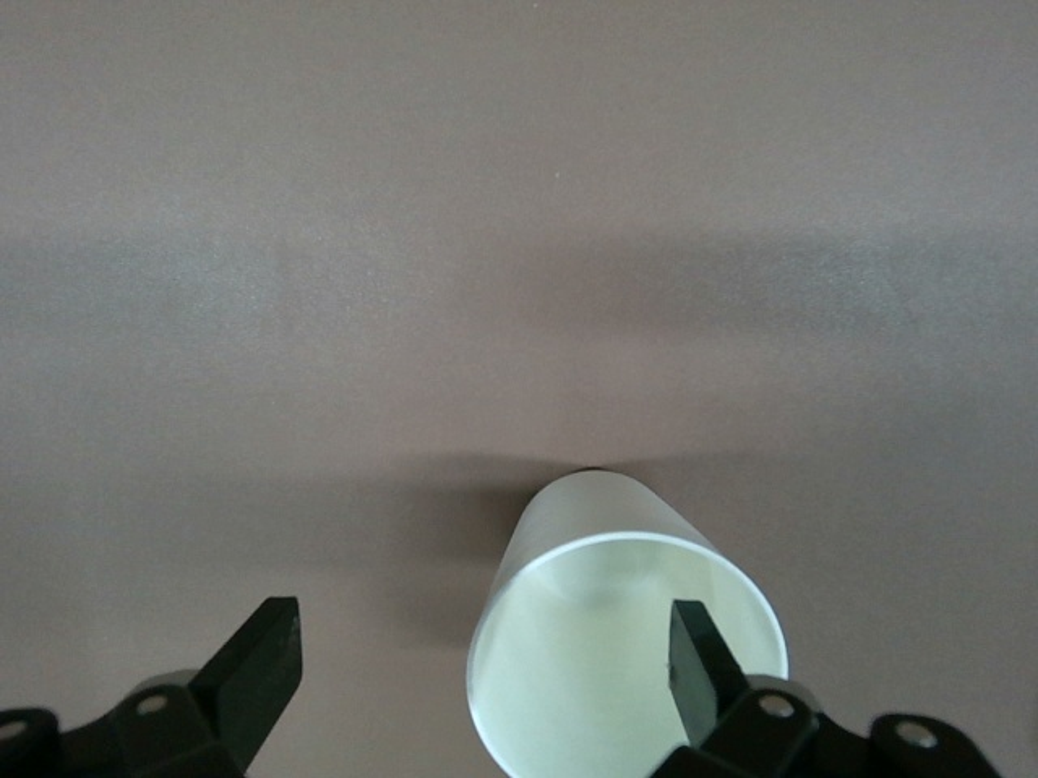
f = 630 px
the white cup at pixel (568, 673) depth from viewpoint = 199 mm
